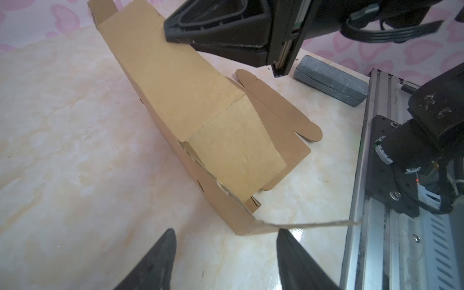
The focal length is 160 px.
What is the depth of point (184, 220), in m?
0.21
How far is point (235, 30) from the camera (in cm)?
11.0
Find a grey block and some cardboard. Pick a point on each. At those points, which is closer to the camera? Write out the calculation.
Grey block: pixel (334, 82), depth ≈ 36.4 cm
Cardboard: pixel (205, 116), depth ≈ 9.8 cm
Comparison: 9.8 < 36.4
Closer: cardboard
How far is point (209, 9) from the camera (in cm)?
12.9
